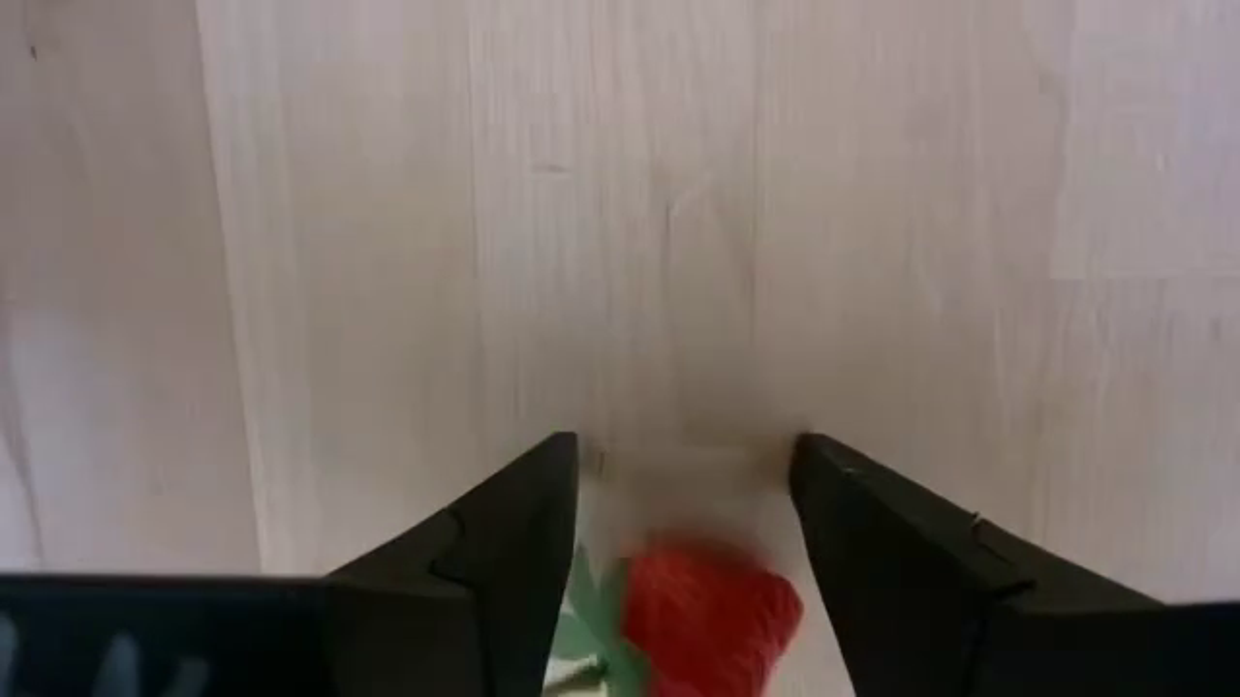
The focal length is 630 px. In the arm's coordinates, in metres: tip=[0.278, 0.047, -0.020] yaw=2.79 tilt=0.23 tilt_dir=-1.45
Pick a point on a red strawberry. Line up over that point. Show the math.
Red strawberry: at (708, 618)
Going straight down, the gripper lands at: (683, 464)
Offset right in the picture ≈ 0.005 m
Offset up in the picture ≈ -0.024 m
Picture right, in the arm's axes = (cos(yaw), sin(yaw)) = (cos(2.79), sin(2.79)) = (-0.939, 0.344)
Picture up, in the arm's axes = (-sin(yaw), cos(yaw)) = (-0.344, -0.939)
Move = offset right × picture right + offset up × picture up = 0.005 × (-0.939, 0.344) + (-0.024) × (-0.344, -0.939) = (0.004, 0.024) m
Target = tip + move = (0.278, 0.047) + (0.004, 0.024) = (0.282, 0.071) m
Length of the move = √(0.004² + 0.024²) = 0.024 m
Lined up already (within 0.02 m)? 0.024 ≥ 0.02, so no
